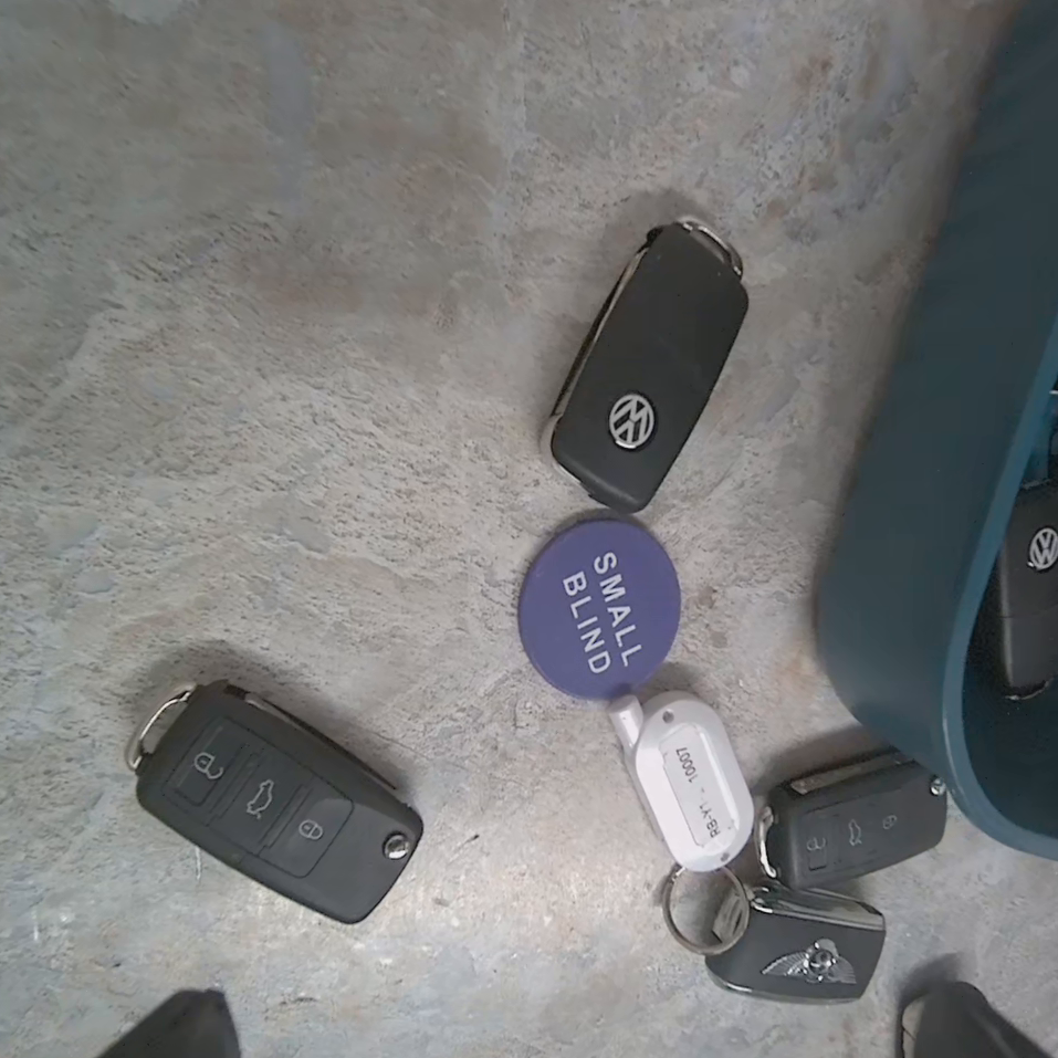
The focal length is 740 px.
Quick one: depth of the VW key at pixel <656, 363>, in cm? 18.2 centimetres.
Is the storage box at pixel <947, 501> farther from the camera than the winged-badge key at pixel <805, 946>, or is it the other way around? The winged-badge key.
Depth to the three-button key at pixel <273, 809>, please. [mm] 170 millimetres.
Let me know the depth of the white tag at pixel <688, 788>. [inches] 8.4 inches.
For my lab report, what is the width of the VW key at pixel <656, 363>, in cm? 3.4 centimetres.
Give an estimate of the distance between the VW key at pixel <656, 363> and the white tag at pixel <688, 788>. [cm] 11.0 centimetres.
